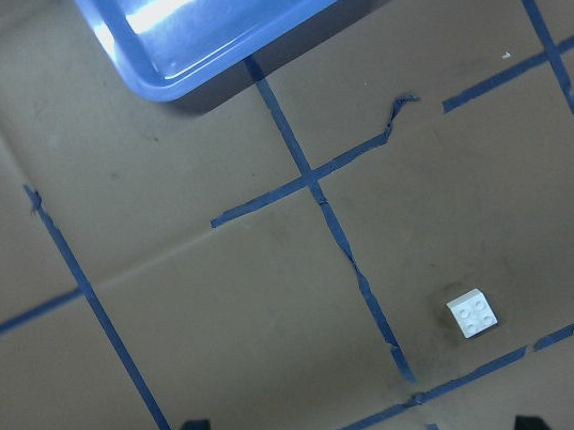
1. I'm about to grab the white block. How wide is it? No need to be exact.
31mm.
